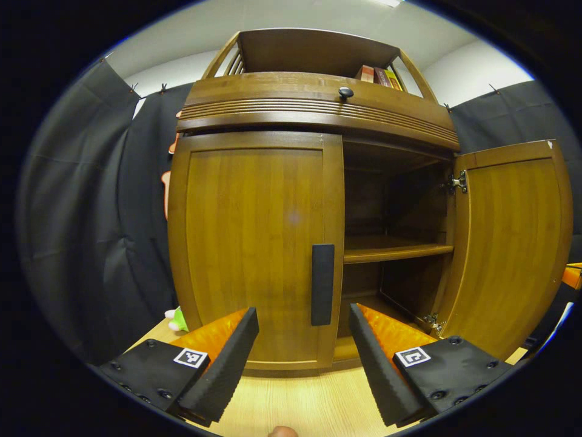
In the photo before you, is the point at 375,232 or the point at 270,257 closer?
the point at 270,257

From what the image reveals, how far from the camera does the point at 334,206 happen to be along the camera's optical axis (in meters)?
0.28

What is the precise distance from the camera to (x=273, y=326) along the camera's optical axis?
0.930ft

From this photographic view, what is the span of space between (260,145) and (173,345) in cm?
28.6

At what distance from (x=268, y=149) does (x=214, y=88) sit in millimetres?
182

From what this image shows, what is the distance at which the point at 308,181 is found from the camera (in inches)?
11.02

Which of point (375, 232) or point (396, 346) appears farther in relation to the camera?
point (375, 232)

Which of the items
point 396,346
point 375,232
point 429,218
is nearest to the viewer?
point 396,346

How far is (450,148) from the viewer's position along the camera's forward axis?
28.0 centimetres

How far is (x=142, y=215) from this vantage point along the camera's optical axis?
73.9 cm

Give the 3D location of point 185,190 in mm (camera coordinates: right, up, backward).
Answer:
(-162, 49, -265)

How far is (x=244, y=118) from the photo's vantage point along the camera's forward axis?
0.852ft

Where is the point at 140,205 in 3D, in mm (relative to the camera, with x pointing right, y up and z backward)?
(-728, 74, -732)

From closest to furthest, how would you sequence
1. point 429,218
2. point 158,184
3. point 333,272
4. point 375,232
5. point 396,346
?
point 396,346, point 333,272, point 429,218, point 375,232, point 158,184

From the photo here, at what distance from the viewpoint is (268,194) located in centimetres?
27.7

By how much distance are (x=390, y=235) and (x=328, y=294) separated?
0.39 m

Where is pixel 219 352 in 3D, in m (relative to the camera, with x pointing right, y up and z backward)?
(-0.040, -0.081, -0.075)

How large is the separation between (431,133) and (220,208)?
424 millimetres

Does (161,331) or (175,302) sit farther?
(175,302)

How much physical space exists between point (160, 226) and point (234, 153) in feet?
2.47

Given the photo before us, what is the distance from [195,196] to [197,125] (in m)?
0.13

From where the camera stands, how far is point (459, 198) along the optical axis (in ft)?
0.95

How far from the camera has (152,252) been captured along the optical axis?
775 mm
